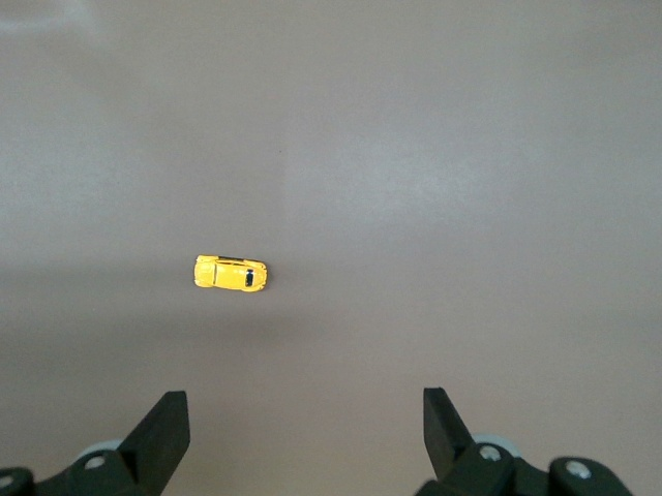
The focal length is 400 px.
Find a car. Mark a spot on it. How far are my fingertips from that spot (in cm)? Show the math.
Where the fingertips would meet: pixel (307, 395), depth ~ 16.4 cm
Car: pixel (232, 275), depth ~ 56.9 cm
Forward = object depth - fingertip depth = 56.9 - 16.4 = 40.5 cm
Right of the fingertips ~ -13.3 cm
Down from the fingertips ~ -2.3 cm
Distance = sqrt(forward**2 + right**2 + down**2) = sqrt(40.5**2 + (-13.3)**2 + (-2.3)**2) = 42.7 cm
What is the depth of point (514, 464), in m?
0.101
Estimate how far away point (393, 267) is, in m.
0.597
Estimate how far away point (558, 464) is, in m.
0.099
